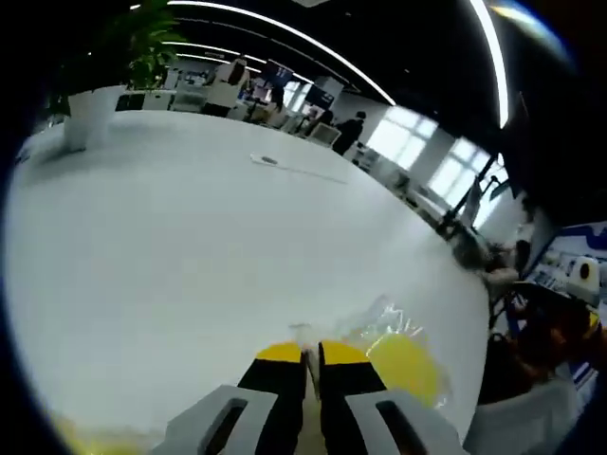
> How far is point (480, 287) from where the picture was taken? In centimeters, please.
The camera is 53.1 cm from point (480, 287).
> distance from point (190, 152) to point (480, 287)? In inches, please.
Best guess: 36.7 in.
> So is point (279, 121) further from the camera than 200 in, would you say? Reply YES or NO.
NO.
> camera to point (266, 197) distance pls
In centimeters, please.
Looks like 28.4 cm.
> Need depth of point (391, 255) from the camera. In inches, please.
13.2 in.
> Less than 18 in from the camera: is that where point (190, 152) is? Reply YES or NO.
YES.
